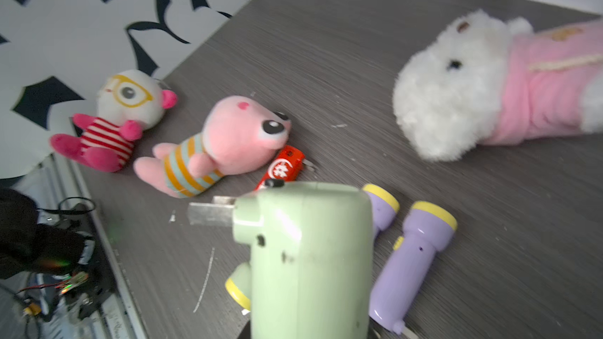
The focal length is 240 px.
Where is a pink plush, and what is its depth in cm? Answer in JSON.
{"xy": [244, 133], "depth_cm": 29.8}
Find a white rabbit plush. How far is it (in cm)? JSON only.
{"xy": [499, 85], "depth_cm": 20.9}
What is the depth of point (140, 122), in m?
0.44
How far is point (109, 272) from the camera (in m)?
0.36
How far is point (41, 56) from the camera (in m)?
0.45
